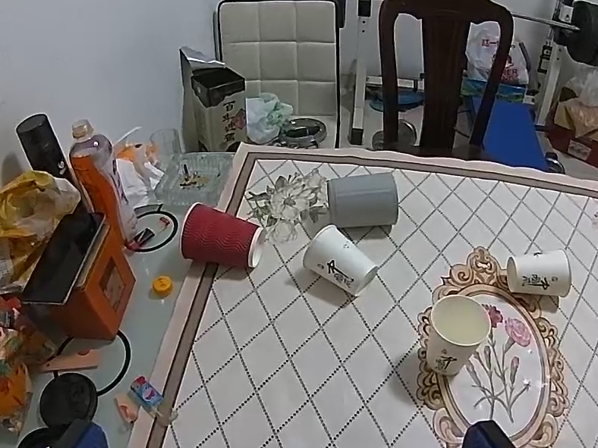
Planning a pinch grasp: is the grey cup seen at column 363, row 201 narrower than the 50 millimeters finger gap? Return a boolean. False
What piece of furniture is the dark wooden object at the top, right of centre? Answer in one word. Chair
what length is the red ribbed cup seen at column 220, row 235 Around 117 millimeters.
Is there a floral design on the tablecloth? Yes, there is.
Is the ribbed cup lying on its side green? No, it's red.
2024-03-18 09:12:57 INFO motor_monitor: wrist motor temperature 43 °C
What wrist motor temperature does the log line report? 43 °C
